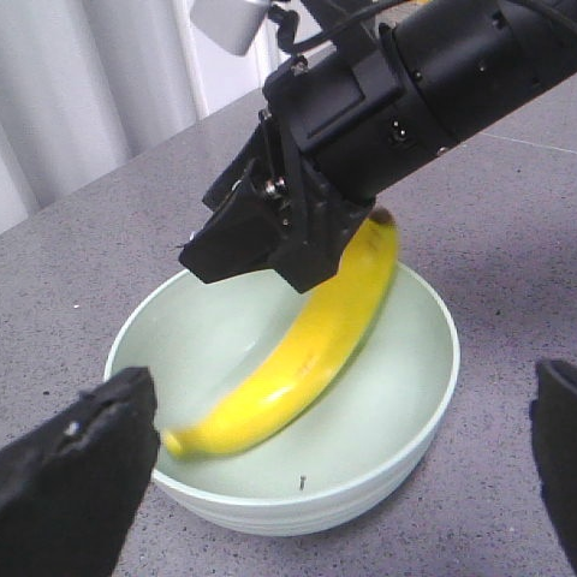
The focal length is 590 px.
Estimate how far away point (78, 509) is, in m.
0.085
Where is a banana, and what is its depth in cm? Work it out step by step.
Pixel: (331, 325)
Endpoints: (203, 452), (397, 249)
Size in the image = √((397 - 203)² + (452 - 249)²) = 281 px
Actual size ≈ 17.3 cm
Depth = focal length · actual size / size in the image = 590 · 17.3 / 281 = 36.3 cm
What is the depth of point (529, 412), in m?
0.402
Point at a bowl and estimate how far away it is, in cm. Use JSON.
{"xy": [331, 465], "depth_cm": 36.3}
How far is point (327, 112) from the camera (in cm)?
25.0
